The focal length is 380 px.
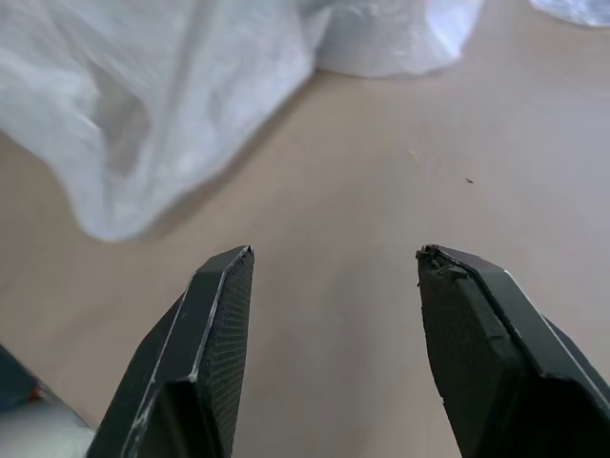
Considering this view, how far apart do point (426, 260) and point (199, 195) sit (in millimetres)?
143

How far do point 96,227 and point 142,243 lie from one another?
0.081ft

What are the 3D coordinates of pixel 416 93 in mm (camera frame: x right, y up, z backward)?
(85, 97, -273)

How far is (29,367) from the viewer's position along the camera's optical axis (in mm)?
156

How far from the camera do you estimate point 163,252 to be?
7.40 inches

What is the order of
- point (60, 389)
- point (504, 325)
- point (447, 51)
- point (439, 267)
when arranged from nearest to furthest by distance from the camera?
point (504, 325), point (439, 267), point (60, 389), point (447, 51)

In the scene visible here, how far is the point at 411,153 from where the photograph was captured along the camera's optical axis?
24.1 centimetres

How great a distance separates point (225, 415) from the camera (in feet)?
0.232

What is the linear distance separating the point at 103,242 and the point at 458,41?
1.003 feet

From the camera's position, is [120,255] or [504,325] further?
[120,255]

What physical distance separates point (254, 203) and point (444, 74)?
18.8cm

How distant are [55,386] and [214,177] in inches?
4.87

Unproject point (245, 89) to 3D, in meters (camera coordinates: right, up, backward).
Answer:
(-0.036, 0.092, -0.250)

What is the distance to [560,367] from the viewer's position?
0.058 m

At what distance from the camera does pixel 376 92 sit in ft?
0.880

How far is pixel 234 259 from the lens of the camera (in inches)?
3.48

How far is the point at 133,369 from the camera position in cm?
6.2

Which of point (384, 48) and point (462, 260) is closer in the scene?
point (462, 260)

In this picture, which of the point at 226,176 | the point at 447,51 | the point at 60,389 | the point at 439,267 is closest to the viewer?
the point at 439,267

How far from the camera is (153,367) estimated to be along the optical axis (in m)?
0.061

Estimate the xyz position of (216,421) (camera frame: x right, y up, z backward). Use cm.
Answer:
(-1.4, -3.4, -6.6)
